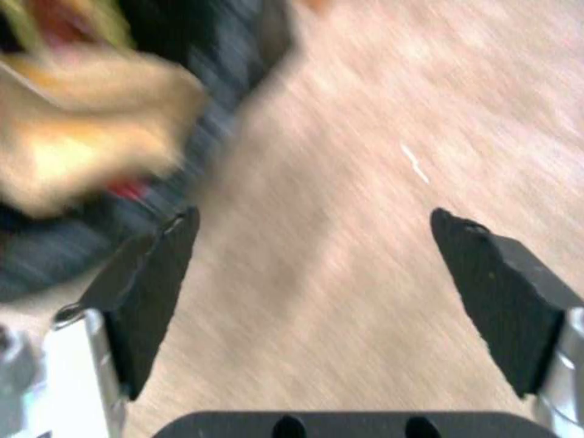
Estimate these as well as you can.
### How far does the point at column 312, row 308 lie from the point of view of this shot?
33.8 centimetres

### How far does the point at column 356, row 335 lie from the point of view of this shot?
32.3 centimetres

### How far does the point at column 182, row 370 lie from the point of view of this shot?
31.9 centimetres

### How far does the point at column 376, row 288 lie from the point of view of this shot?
34.3 centimetres

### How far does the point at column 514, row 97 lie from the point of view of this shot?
46.8 centimetres

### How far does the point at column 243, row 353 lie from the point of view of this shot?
32.3 centimetres

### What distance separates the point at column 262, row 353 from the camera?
32.2 centimetres

